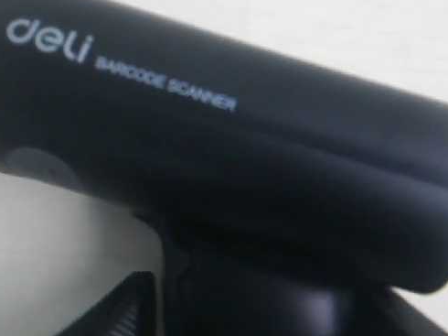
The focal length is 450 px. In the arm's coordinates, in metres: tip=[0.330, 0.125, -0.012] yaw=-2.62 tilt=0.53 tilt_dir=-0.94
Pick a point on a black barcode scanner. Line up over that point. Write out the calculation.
Black barcode scanner: at (236, 153)
Going straight down, the gripper lands at: (250, 299)
Error right in the image: about -0.001 m
Error up in the image: about 0.031 m
Image right, in the arm's axes = (cos(yaw), sin(yaw)) = (cos(-2.62), sin(-2.62)) = (-0.867, -0.498)
Image up, in the arm's axes = (-sin(yaw), cos(yaw)) = (0.498, -0.867)
Move = error right * image right + error up * image up = -0.001 * (-0.867, -0.498) + 0.031 * (0.498, -0.867) = (0.016, -0.026) m
New position = tip + move = (0.330, 0.125) + (0.016, -0.026) = (0.346, 0.099) m
Distance to move = sqrt(0.016^2 + (-0.026)^2) = 0.031 m
Lined up before moving (within 0.02 m)? 0.031 >= 0.02, so no
